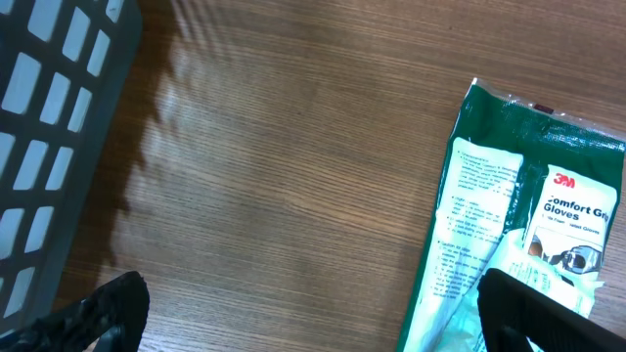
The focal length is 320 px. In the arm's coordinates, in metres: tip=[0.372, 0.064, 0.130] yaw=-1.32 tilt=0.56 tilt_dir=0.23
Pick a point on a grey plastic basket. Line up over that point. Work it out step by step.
Grey plastic basket: at (70, 38)
Spot straight below the gripper: (309, 241)
Offset right in the image ≈ -0.127 m
Offset up in the image ≈ 0.112 m
Image right, in the arm's axes = (cos(yaw), sin(yaw)) = (cos(-1.32), sin(-1.32)) = (0.248, -0.969)
Image up, in the arm's axes = (-sin(yaw), cos(yaw)) = (0.969, 0.248)
Move = offset right * image right + offset up * image up = -0.127 * (0.248, -0.969) + 0.112 * (0.969, 0.248) = (0.077, 0.151) m
Goal = tip + move = (0.372, 0.064) + (0.077, 0.151) = (0.449, 0.215) m
Length of the move = sqrt(0.077^2 + 0.151^2) = 0.169 m
Lined up to begin with (within 0.02 m)? 0.169 >= 0.02, so no
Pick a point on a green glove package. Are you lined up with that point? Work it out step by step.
Green glove package: at (531, 182)
Spot straight below the gripper: (309, 241)
Offset right in the image ≈ 0.164 m
Offset up in the image ≈ 0.045 m
Image right, in the arm's axes = (cos(yaw), sin(yaw)) = (cos(-1.32), sin(-1.32)) = (0.248, -0.969)
Image up, in the arm's axes = (-sin(yaw), cos(yaw)) = (0.969, 0.248)
Move = offset right * image right + offset up * image up = 0.164 * (0.248, -0.969) + 0.045 * (0.969, 0.248) = (0.084, -0.148) m
Goal = tip + move = (0.372, 0.064) + (0.084, -0.148) = (0.456, -0.084) m
Length of the move = sqrt(0.084^2 + (-0.148)^2) = 0.170 m
Lined up (within 0.02 m)? 0.170 >= 0.02, so no
